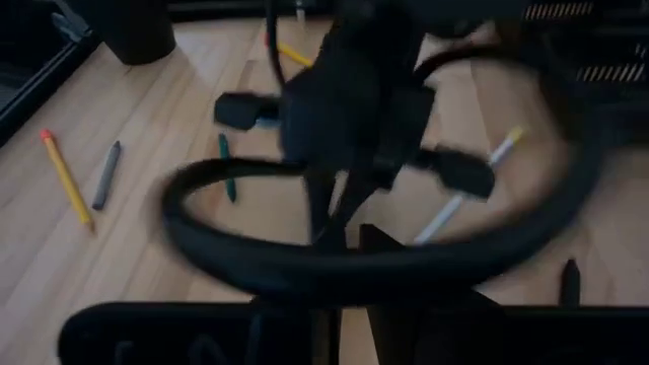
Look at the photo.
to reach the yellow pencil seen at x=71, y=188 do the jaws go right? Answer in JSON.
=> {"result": false}
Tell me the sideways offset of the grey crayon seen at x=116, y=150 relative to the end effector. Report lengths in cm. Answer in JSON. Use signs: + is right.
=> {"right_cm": -23.0}
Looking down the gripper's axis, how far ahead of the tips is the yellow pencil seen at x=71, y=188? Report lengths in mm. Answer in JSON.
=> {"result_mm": 193}
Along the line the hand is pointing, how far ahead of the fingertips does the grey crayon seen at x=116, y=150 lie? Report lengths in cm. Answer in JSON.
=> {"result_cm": 23.3}
